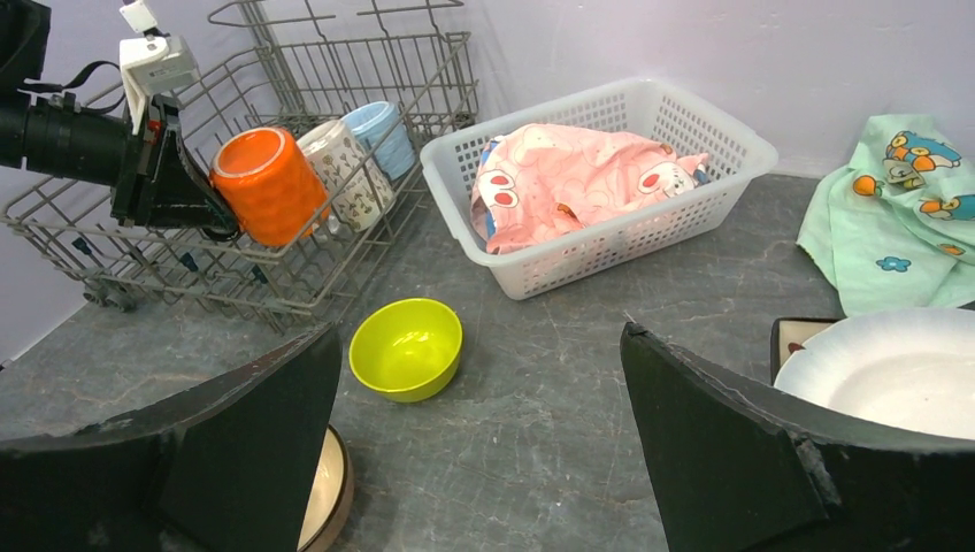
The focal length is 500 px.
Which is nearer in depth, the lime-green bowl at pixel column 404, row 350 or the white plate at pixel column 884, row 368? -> The white plate.
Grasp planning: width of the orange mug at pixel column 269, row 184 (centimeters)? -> 8.0 cm.
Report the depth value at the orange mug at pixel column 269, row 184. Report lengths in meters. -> 0.441 m.
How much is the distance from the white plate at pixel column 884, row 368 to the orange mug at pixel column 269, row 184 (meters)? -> 0.490 m.
